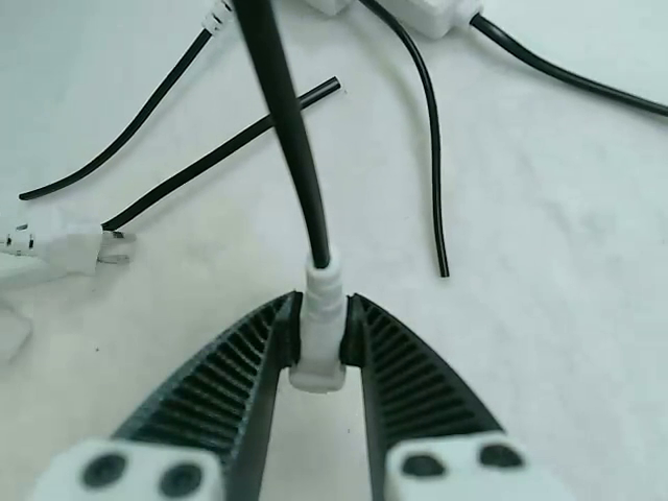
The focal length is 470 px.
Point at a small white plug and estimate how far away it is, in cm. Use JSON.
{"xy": [318, 350], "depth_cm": 12.8}
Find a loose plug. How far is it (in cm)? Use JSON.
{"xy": [66, 249], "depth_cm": 20.4}
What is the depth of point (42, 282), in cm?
21.9
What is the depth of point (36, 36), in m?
0.267
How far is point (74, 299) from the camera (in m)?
0.217
